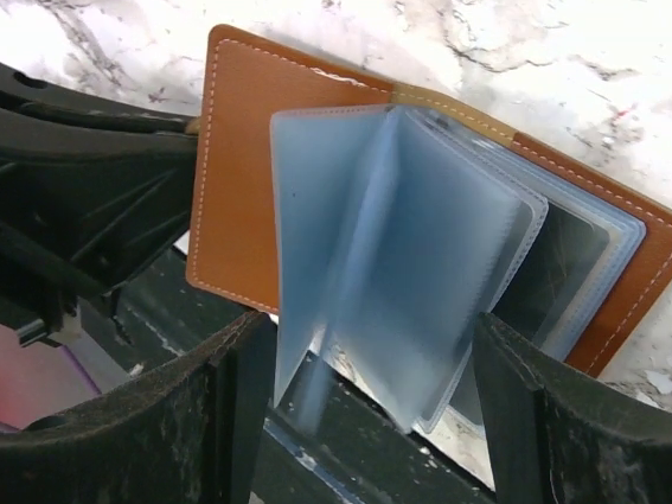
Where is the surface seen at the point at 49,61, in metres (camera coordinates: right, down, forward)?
(-0.163, -0.109, 0.312)

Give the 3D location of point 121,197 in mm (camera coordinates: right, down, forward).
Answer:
(-75, -19, 191)

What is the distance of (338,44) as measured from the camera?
0.181 m

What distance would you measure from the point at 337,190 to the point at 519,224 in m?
0.053

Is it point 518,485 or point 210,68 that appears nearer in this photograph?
point 518,485

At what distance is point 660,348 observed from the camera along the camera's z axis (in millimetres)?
141

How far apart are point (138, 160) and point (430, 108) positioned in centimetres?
10.0

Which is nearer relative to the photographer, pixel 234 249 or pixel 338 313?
pixel 338 313

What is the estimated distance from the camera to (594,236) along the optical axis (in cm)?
12.8

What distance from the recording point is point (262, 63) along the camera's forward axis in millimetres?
160

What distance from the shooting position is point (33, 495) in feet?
0.177

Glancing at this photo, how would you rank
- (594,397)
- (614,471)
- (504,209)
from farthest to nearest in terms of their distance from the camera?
(504,209) > (594,397) > (614,471)

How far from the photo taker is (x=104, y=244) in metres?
0.199

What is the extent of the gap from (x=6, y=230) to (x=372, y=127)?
0.115 m

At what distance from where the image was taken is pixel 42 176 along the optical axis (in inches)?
6.70

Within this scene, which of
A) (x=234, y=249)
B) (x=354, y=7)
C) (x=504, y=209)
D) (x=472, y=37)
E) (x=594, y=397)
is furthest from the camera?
(x=234, y=249)

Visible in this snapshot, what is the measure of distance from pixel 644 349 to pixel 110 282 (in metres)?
0.187

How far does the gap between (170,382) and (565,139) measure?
12.0 cm

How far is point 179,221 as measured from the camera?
209 mm

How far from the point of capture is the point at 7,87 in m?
0.169

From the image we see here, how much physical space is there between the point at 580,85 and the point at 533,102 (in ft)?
0.044

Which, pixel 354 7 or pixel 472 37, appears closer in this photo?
pixel 472 37

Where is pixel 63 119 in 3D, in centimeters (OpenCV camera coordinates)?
(-8.8, -4.3, 17.7)
